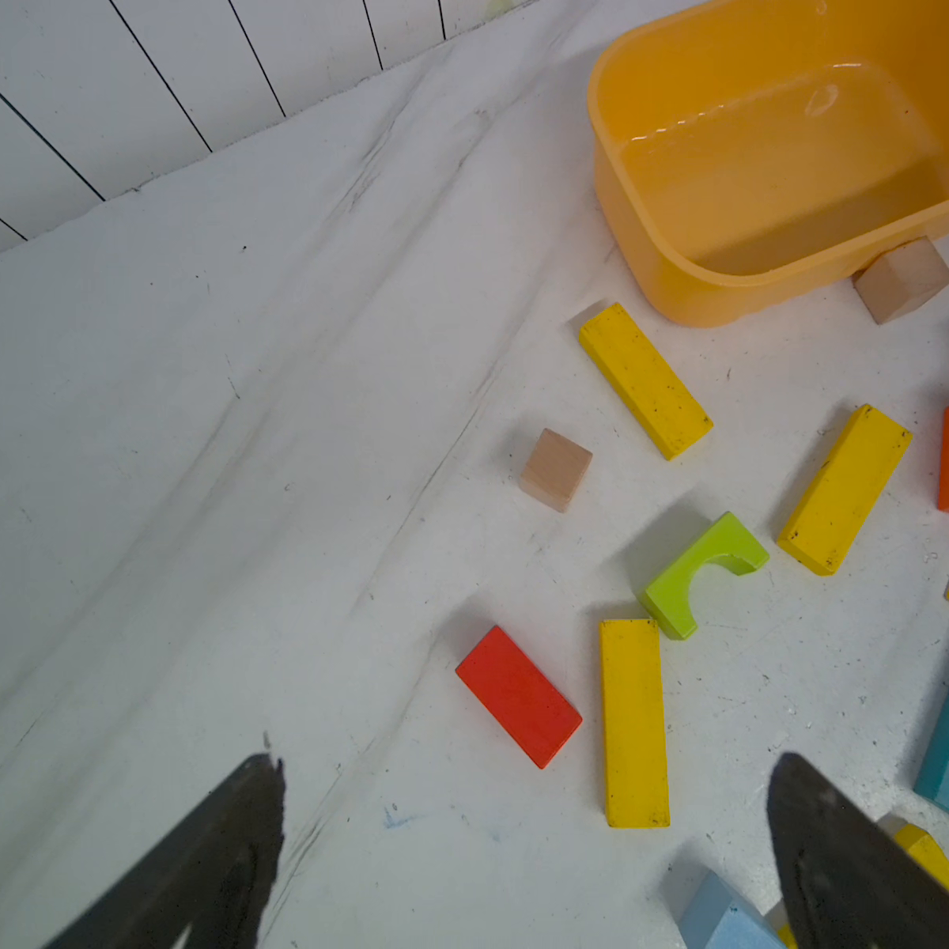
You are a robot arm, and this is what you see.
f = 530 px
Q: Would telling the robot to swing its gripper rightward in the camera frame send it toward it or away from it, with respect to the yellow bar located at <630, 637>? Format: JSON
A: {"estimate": "toward it"}
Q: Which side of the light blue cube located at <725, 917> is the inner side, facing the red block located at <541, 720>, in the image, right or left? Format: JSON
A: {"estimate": "left"}
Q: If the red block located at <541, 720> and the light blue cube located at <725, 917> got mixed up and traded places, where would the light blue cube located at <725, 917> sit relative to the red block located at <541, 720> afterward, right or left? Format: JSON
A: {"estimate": "left"}
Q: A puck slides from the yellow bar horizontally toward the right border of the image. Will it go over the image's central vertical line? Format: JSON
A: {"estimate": "no"}
